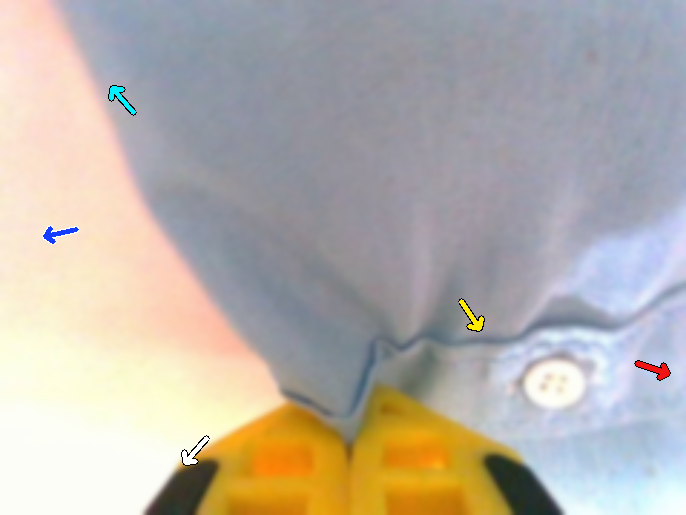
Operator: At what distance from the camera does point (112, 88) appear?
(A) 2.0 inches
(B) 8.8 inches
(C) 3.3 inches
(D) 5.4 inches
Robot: C
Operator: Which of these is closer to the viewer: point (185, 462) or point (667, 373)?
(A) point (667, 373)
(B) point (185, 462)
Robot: B
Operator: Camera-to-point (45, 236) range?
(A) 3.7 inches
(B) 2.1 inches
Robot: A
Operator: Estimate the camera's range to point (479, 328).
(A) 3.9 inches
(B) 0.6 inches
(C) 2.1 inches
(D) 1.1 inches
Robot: A
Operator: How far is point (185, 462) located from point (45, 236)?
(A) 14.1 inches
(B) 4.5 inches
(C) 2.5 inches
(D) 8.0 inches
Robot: C
